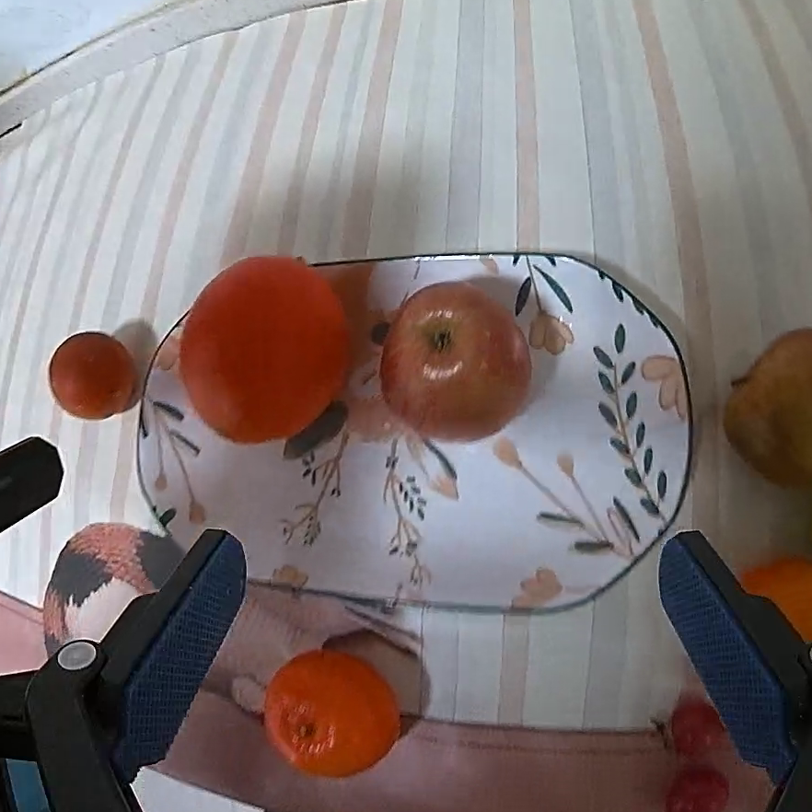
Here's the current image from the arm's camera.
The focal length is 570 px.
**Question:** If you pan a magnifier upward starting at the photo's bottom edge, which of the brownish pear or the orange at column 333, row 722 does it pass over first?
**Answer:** the orange

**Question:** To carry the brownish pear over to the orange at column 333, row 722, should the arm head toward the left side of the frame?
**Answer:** yes

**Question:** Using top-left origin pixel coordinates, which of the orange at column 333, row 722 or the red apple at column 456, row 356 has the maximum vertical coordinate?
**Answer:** the orange

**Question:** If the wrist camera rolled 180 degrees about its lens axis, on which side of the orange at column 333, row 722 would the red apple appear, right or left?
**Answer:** left

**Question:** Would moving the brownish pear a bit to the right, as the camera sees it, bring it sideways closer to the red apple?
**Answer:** no

